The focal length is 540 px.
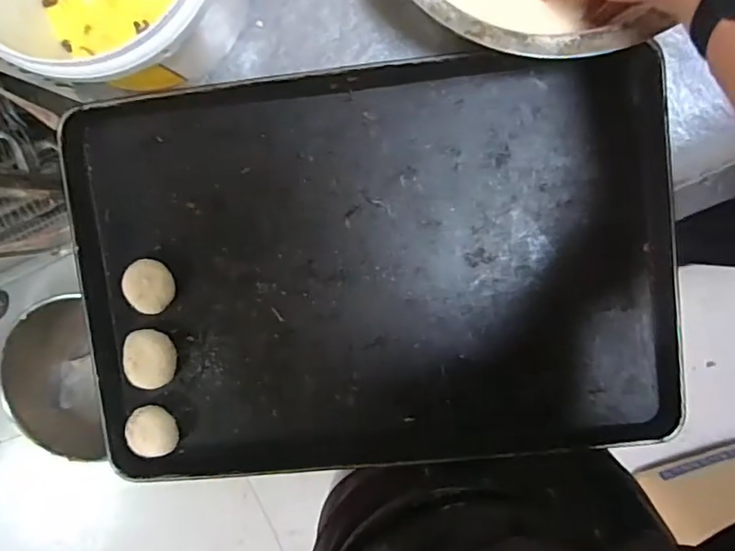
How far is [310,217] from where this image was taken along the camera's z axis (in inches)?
22.55

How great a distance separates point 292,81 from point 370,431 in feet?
1.228

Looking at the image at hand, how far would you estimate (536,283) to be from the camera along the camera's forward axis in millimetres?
559

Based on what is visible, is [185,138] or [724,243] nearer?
[185,138]

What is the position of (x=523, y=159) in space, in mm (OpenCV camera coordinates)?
(160, -118, 547)

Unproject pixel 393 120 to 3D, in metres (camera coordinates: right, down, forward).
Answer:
(0.027, -0.159, 0.549)

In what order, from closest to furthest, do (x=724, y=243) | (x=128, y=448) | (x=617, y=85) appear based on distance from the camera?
(x=617, y=85) < (x=128, y=448) < (x=724, y=243)

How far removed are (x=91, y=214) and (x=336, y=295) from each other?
277 millimetres

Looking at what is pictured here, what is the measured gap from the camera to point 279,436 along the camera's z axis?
0.588m

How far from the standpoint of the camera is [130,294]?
1.857 ft

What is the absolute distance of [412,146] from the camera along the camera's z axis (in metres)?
0.552

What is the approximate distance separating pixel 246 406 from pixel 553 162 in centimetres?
41.7

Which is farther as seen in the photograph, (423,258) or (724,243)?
(724,243)

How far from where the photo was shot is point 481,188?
55.3cm

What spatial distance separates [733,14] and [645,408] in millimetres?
374

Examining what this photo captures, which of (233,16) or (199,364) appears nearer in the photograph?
(233,16)

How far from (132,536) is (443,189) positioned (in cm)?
152.9

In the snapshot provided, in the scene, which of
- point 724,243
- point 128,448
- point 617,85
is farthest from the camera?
point 724,243

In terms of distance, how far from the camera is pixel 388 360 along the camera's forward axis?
22.70 inches

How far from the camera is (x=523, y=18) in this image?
0.536 m

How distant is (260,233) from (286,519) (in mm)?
1068

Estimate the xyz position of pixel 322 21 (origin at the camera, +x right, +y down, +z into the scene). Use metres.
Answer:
(-0.045, -0.259, 0.544)

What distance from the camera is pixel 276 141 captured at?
0.563 metres
